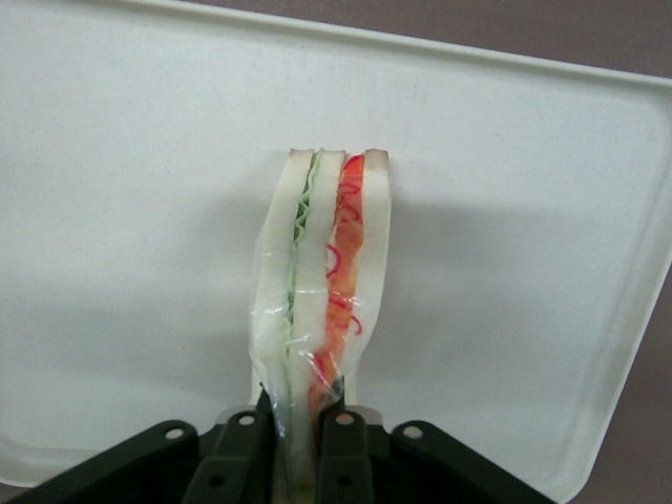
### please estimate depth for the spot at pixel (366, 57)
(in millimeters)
191 mm.

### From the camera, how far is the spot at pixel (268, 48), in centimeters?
18.8 cm.

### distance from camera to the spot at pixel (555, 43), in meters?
0.194 m.

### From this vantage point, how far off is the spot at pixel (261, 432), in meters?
0.111 m.

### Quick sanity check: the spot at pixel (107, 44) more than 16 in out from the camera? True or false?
False.

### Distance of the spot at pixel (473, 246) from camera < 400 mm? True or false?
True.

